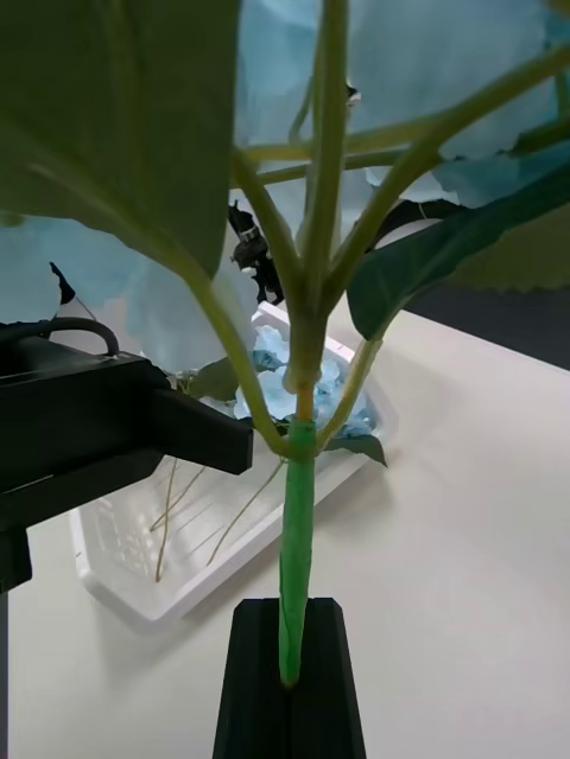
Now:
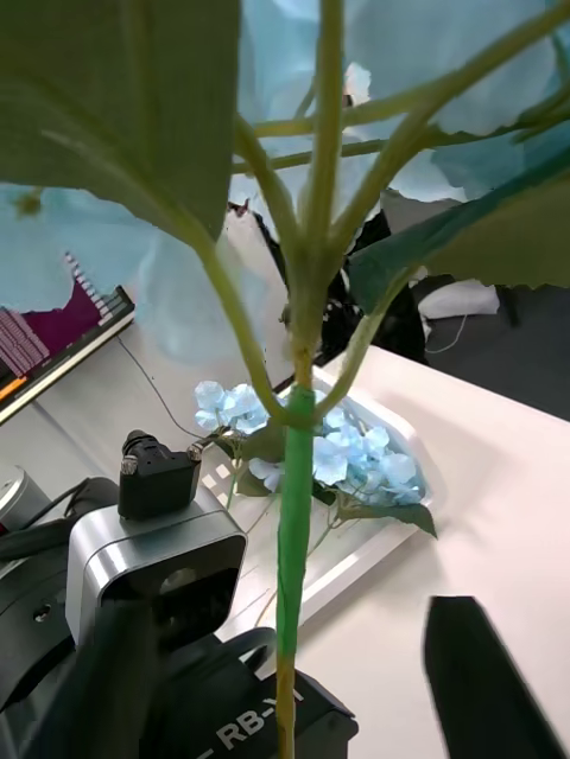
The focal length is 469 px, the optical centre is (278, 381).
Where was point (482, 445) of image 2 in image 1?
[433, 377]
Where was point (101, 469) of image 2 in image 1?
hidden
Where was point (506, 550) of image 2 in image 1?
[452, 477]
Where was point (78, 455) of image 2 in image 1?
hidden
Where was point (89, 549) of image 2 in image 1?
out of view
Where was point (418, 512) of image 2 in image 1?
[368, 443]
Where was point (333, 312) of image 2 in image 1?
hidden
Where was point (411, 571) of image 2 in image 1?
[362, 500]
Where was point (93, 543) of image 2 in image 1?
out of view
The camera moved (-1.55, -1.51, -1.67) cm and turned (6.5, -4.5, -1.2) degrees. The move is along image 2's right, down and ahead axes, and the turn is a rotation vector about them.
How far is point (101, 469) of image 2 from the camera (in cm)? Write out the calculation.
In image 1: hidden, so can't triangulate
Depth: about 221.0 cm
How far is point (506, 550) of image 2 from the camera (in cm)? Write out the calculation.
In image 1: (452, 477)
Lens distortion: small
Corrected for the turn = (452, 477) rotated by (-6.5, 4.5, 1.2) degrees = (499, 543)
Disparity in x = 499 - 506 = -7 px, too small to triangulate
Depth: about 46.9 cm
